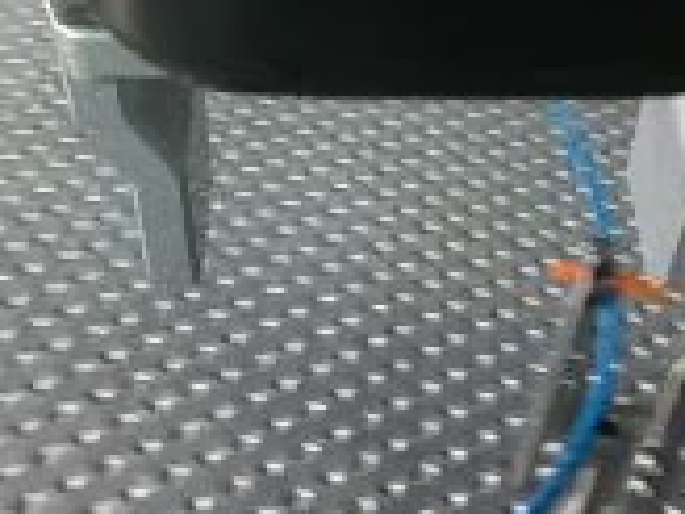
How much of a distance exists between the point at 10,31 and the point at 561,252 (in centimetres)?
28.8

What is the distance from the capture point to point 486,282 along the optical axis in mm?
506

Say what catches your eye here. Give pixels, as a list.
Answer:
- orange clip (632, 282)

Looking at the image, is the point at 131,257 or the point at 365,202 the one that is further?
the point at 365,202

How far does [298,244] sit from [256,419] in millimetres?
102

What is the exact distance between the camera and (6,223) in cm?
49.2

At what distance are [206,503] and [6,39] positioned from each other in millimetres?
302

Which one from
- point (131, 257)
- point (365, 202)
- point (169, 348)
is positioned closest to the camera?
point (169, 348)

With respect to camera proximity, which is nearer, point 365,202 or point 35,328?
point 35,328

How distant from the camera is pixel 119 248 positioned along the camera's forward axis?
0.49m

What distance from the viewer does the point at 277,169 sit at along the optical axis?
552mm

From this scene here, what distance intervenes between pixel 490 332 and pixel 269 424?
102mm

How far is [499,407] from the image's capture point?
0.45 m

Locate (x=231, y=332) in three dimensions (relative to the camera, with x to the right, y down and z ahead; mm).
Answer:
(-40, 27, 461)

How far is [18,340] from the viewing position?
0.44 m

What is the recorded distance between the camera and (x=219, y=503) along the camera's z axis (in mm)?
395

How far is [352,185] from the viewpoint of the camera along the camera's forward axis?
0.55 metres

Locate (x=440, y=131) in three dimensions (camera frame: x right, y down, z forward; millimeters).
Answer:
(46, -59, 596)
